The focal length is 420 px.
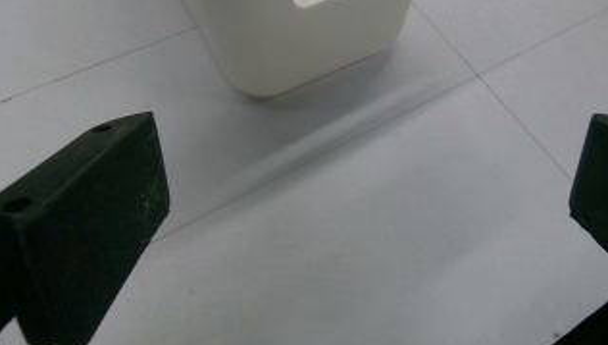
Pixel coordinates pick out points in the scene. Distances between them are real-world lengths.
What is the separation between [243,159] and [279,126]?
0.022 metres

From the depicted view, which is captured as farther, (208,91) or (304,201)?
(208,91)

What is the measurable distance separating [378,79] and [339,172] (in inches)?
2.07

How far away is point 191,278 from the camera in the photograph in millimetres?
158

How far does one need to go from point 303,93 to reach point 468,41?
0.090 meters

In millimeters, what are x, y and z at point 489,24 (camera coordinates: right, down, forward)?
(98, -78, 210)

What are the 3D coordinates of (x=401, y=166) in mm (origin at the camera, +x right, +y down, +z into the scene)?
(42, -2, 176)

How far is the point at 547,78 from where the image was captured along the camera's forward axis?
195 millimetres

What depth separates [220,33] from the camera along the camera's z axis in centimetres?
15.0

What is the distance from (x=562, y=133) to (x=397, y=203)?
8.7cm

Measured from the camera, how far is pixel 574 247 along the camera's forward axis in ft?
0.520

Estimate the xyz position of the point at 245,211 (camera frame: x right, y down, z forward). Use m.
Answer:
(-0.023, 0.015, 0.169)

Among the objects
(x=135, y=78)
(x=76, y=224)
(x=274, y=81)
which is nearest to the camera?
(x=76, y=224)

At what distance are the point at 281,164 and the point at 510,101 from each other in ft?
0.368

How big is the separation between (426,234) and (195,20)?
152mm

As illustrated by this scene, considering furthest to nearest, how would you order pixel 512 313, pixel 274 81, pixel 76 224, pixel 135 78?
pixel 135 78 → pixel 274 81 → pixel 512 313 → pixel 76 224

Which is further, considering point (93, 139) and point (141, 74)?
point (141, 74)

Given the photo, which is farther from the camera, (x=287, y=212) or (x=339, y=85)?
(x=339, y=85)

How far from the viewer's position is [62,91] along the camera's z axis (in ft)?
0.640

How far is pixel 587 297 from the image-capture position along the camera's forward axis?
150 millimetres

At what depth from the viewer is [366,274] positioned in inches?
6.16

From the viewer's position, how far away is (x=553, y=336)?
14.5cm

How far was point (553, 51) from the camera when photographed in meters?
0.202
